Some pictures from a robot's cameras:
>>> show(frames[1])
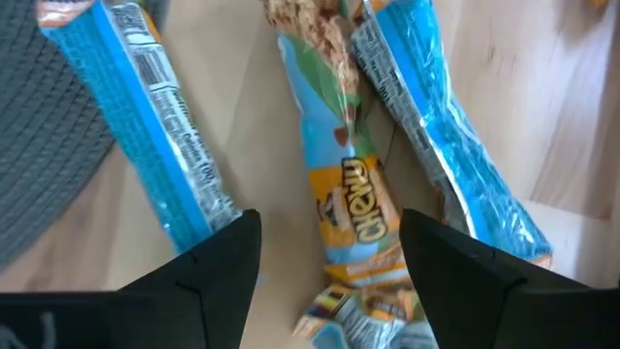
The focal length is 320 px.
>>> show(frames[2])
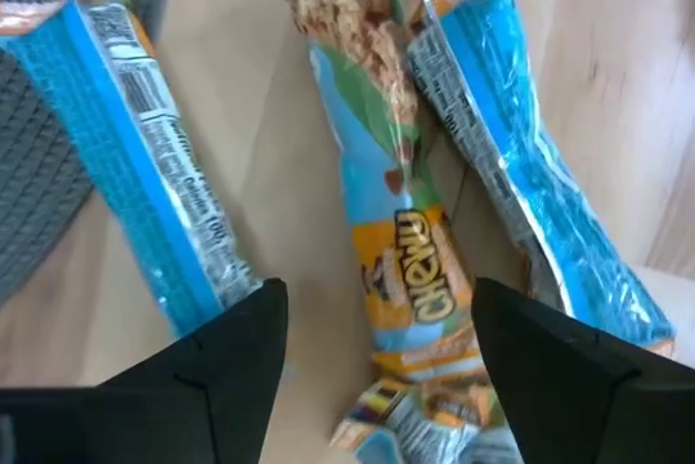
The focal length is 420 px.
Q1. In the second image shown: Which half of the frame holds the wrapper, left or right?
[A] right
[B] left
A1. [B] left

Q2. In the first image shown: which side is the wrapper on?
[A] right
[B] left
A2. [B] left

